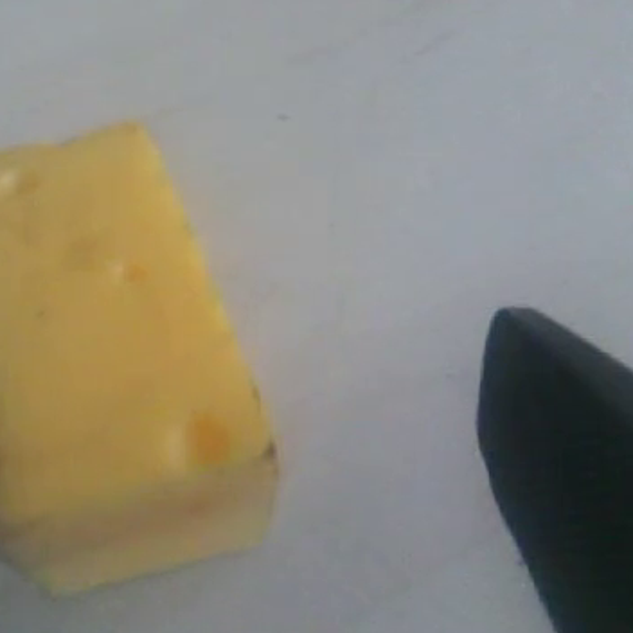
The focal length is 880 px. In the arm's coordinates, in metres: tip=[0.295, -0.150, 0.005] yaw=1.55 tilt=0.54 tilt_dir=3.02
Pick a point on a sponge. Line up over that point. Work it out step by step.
Sponge: at (108, 356)
Where the gripper would land: (221, 444)
Offset right in the picture ≈ -0.015 m
Offset up in the picture ≈ 0.012 m
Picture right, in the arm's axes = (cos(yaw), sin(yaw)) = (cos(1.55), sin(1.55)) = (0.021, 1.000)
Picture up, in the arm's axes = (-sin(yaw), cos(yaw)) = (-1.000, 0.021)
Move = offset right * picture right + offset up * picture up = -0.015 * (0.021, 1.000) + 0.012 * (-1.000, 0.021) = (-0.012, -0.015) m
New position = tip + move = (0.295, -0.150) + (-0.012, -0.015) = (0.283, -0.165) m
Length of the move = sqrt((-0.012)^2 + (-0.015)^2) = 0.019 m
Lined up before moving (within 0.02 m)? 0.019 < 0.02, so yes
